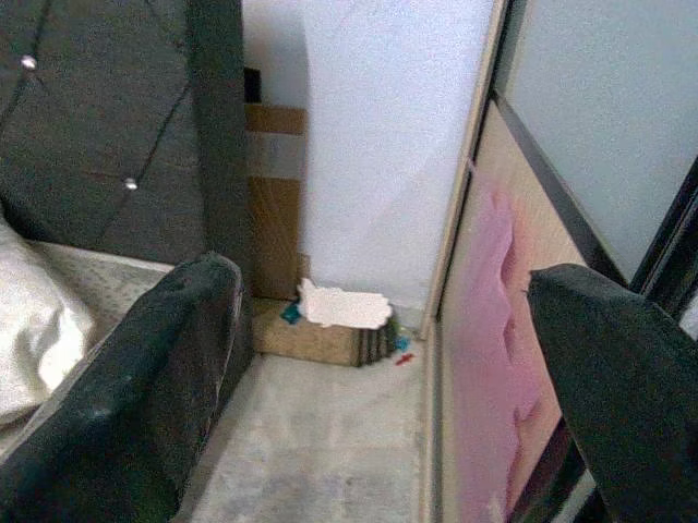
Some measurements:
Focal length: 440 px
How far apart are the spot at [637, 381] and the spot at [178, 280] in real space, point to point?
a) 76 millimeters
b) 44 millimeters
=> a
If you stretched a string from the spot at [531, 49] straight to the spot at [416, 413], how long would it be?
a) 782 millimeters
b) 393 millimeters
=> a
i need the depth for the spot at [637, 381]
a) 104 millimeters
b) 66 millimeters
=> b
I want to know how far the spot at [350, 373] is from the camera.
a) 1111 millimeters
b) 750 millimeters
=> a
how much deeper in the frame is the spot at [416, 413] than the spot at [349, 498]
a) 172 millimeters
b) 103 millimeters
=> a
Estimate how far the spot at [159, 133] lies from the spot at [349, 498] in the physical scene.
a) 1547 millimeters
b) 751 millimeters
c) 6559 millimeters
d) 3185 millimeters
=> b
Of the two, the spot at [178, 280] and the spot at [531, 49], which is closest to the camera?
a) the spot at [178, 280]
b) the spot at [531, 49]
=> a
Less than 420 millimeters between the lens and the spot at [159, 133]?
a) No
b) Yes
=> a
